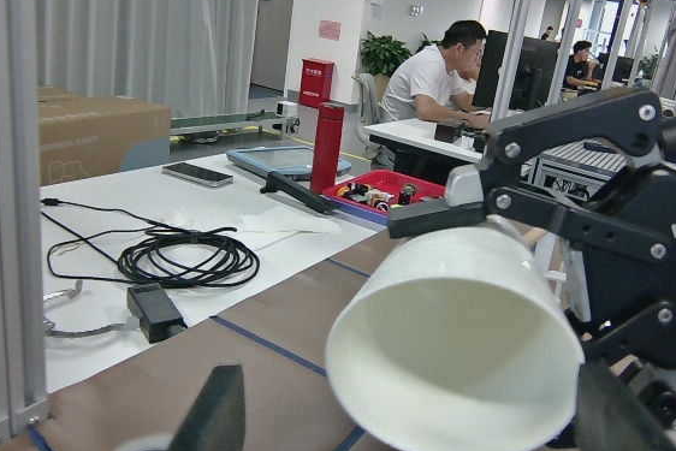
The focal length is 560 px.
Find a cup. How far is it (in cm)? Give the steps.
Position in the image: (455, 355)
Edge pixels: (347, 411), (554, 300)
Span in the image = sqrt((554 - 347)^2 + (411 - 300)^2) = 235 px
True span ≈ 7.8 cm
Depth = focal length * true span / span in the image = 560 * 7.8 / 235 = 18.6 cm
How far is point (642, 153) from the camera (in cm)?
21.7
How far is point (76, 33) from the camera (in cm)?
343.5
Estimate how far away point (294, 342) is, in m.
0.646
